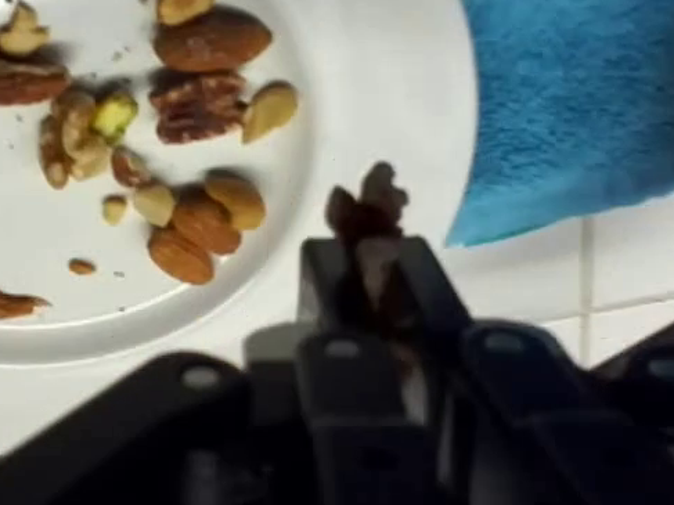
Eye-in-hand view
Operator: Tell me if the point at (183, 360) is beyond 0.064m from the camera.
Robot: Yes
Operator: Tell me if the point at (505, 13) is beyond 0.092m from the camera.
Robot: Yes
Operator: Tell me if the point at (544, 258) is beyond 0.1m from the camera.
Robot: Yes
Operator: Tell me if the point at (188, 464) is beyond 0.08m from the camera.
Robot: Yes
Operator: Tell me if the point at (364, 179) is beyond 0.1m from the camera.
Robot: Yes
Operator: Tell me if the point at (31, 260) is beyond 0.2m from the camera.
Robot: Yes
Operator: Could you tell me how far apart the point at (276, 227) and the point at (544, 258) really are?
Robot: About 0.083m
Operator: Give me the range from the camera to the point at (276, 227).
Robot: About 0.245m
